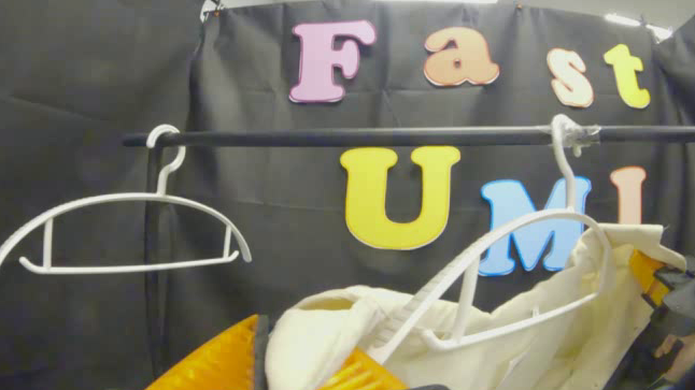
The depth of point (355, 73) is 121 centimeters.
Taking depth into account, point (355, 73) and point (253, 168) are 55 centimeters apart.
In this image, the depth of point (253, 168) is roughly 110 centimeters.
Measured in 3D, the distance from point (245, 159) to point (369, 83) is 55 centimeters.
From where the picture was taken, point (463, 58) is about 115 centimeters away.
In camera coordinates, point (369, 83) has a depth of 120 centimeters.
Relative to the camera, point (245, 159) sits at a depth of 111 centimeters.
